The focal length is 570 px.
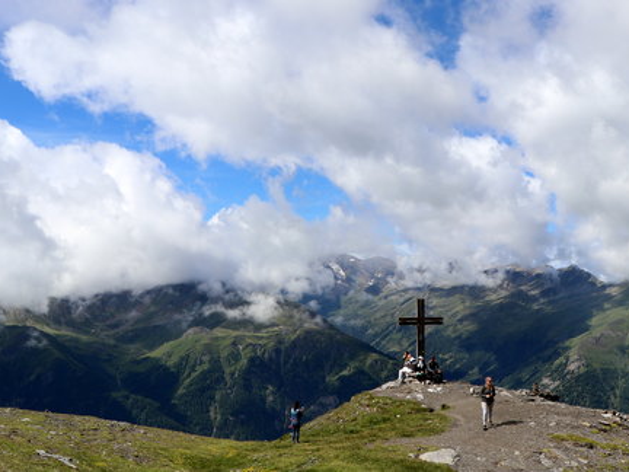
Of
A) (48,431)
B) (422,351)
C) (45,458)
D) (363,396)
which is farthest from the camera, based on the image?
(422,351)

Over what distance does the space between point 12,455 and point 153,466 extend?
30.0ft

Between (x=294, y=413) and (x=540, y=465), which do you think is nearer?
(x=540, y=465)

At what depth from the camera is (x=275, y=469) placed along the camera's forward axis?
3625cm

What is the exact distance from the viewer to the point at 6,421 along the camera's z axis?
51.5 metres

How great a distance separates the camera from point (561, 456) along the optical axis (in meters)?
36.4

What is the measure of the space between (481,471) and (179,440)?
30.7m

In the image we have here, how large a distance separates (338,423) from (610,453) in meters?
23.4

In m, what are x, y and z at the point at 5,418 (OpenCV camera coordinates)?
(-29.10, 17.36, 54.20)

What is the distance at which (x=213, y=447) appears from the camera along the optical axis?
169 ft

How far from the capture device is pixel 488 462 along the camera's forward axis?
35.7m

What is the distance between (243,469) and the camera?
38.4 m

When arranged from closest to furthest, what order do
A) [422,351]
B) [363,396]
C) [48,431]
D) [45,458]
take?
[45,458]
[48,431]
[363,396]
[422,351]

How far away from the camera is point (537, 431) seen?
4298cm

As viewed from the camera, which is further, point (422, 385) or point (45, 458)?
point (422, 385)

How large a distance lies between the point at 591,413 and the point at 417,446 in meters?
20.4

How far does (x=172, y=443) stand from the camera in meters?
50.8

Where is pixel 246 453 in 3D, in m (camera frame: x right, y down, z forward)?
(-5.32, 17.31, 45.14)

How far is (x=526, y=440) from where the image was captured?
4041 centimetres

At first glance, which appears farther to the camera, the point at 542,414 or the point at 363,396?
the point at 363,396

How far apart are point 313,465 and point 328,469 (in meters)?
1.86

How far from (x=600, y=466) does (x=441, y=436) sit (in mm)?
11433

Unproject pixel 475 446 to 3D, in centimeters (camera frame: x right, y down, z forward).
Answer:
(1116, 1467, 3932)
